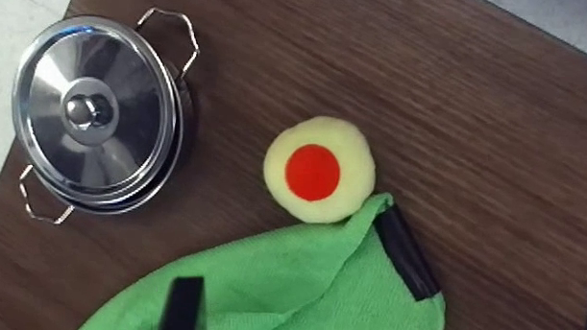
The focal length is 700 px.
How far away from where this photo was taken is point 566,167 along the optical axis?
1.127 ft

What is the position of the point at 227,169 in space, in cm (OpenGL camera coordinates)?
(-3.8, -0.3, -40.2)

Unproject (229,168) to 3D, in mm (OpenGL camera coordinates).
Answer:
(-37, -2, -401)

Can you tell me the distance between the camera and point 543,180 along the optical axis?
0.348 meters

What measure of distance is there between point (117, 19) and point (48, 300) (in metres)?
0.182

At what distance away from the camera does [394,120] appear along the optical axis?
0.369m

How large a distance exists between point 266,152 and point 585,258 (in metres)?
0.174

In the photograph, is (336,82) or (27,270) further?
(27,270)

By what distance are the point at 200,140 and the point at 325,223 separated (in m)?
0.091

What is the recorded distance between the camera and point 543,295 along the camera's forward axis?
1.155 feet

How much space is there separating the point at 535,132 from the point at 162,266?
221mm

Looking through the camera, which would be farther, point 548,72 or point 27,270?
point 27,270

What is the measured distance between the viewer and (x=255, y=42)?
0.391 m

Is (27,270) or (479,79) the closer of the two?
(479,79)

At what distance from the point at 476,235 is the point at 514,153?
0.045 metres

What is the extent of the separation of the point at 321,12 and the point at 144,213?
15.5cm

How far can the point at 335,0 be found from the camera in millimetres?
374

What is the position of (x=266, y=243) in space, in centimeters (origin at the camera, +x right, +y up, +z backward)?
(-1.5, -4.3, -38.3)

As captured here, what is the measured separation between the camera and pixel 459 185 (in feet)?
1.184

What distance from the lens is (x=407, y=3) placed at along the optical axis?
0.363 m

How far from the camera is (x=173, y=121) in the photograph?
385mm
